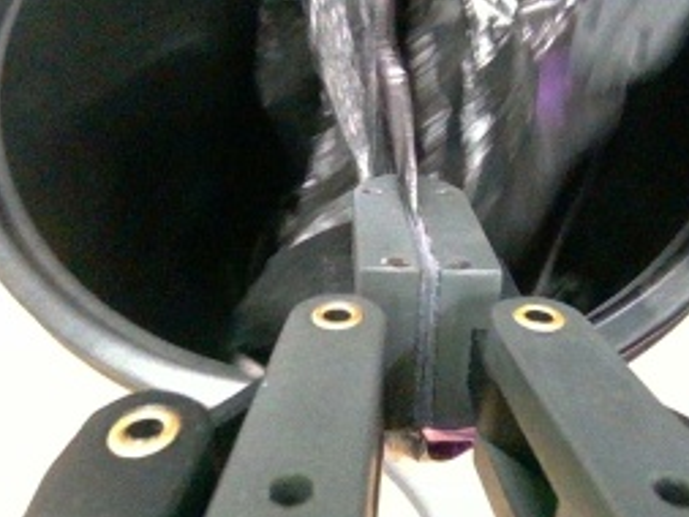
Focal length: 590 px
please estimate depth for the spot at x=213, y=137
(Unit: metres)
0.279m
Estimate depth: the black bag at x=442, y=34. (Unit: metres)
0.172m
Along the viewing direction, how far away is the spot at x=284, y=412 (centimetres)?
6.3cm
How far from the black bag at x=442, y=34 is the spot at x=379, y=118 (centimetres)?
4.1cm
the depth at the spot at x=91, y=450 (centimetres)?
6.0cm
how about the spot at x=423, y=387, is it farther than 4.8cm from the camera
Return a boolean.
true
